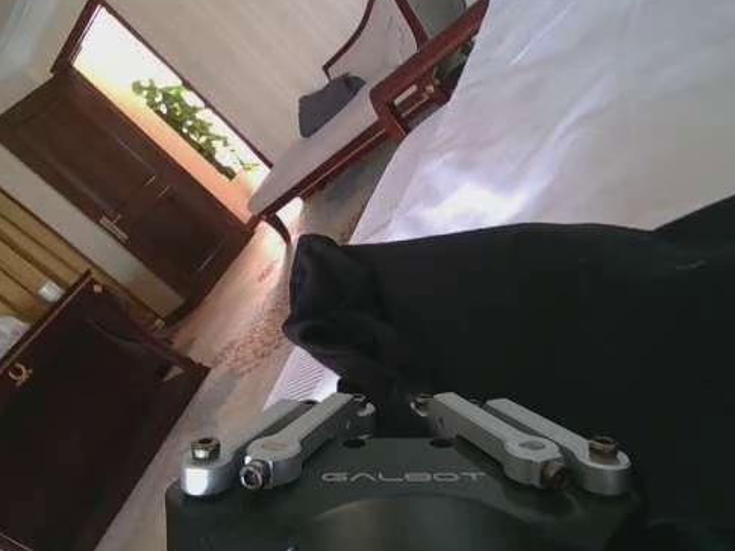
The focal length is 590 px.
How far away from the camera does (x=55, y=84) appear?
4.358 meters

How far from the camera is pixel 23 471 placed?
8.196 ft

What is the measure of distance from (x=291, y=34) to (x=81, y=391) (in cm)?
244.4

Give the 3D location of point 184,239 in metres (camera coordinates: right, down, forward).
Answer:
(-1.454, -0.282, 4.672)

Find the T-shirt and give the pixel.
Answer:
(603,294)

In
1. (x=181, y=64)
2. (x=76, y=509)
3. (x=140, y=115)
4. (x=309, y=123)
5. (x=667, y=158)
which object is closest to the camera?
(x=667, y=158)

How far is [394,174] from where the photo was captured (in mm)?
1412

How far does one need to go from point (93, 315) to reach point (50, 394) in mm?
396

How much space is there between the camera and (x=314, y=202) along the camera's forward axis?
415.8 centimetres

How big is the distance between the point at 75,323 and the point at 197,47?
7.219 feet

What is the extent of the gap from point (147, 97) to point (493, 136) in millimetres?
4922

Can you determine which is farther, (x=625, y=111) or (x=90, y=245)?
(x=90, y=245)

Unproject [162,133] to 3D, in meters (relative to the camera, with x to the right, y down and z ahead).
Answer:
(-1.701, -1.178, 4.854)

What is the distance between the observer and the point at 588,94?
0.419m

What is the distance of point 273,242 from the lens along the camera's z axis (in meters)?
4.200

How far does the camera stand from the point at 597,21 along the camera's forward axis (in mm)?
545

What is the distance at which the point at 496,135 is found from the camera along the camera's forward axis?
0.524 m

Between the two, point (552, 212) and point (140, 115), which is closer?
point (552, 212)
